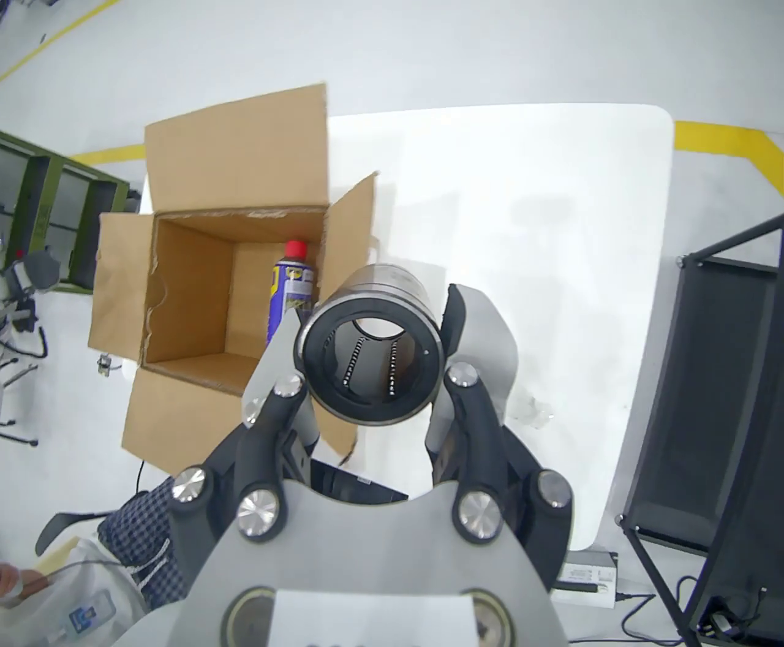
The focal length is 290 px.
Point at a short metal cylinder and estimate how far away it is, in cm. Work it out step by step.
Location: (390, 320)
Edge pixels: (328, 298), (426, 404)
Size in the image = √((426 - 328)² + (404 - 298)²) = 144 px
Actual size ≈ 4.8 cm
Distance = focal length · actual size / size in the image = 290 · 4.8 / 144 = 9.7 cm
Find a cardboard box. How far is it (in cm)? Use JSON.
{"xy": [237, 176], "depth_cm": 34.4}
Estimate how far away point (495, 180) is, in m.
0.409
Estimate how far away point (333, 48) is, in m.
1.287
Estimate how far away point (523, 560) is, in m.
0.052
